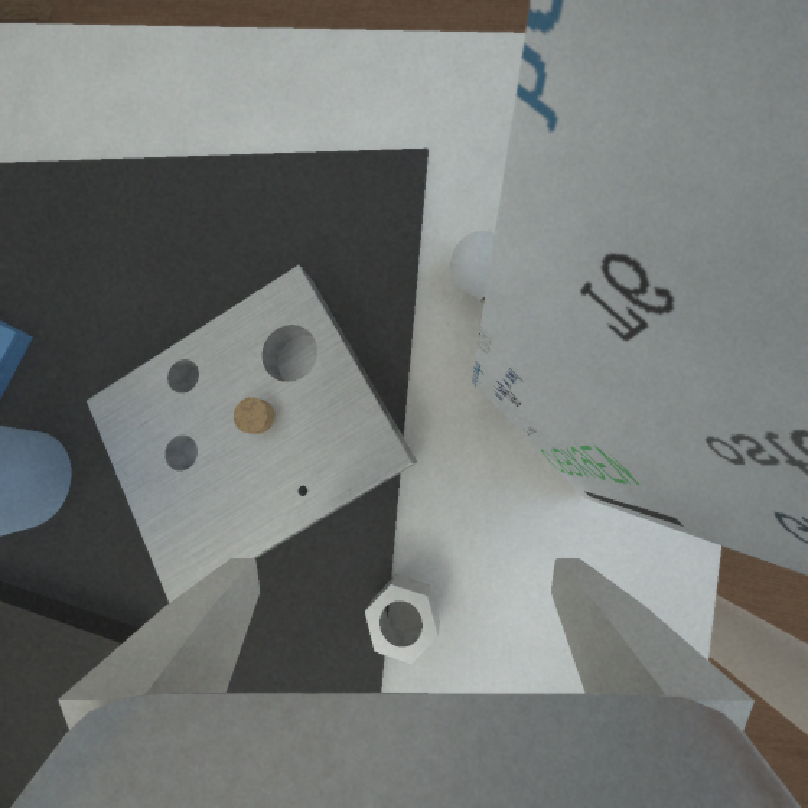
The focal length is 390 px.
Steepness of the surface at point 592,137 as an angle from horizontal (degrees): 90°
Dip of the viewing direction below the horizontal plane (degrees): 79°
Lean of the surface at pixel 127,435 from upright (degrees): 90°
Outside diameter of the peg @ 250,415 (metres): 0.015m
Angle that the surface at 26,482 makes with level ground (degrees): 83°
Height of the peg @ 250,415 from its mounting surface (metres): 0.006m
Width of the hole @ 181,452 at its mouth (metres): 0.016m
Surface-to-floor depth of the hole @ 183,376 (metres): 0.013m
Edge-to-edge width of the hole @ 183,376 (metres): 0.015m
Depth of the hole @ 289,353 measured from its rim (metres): 0.015m
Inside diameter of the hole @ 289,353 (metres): 0.025m
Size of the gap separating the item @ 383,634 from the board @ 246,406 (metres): 0.036m
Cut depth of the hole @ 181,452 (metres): 0.012m
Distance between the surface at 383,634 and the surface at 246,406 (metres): 0.106m
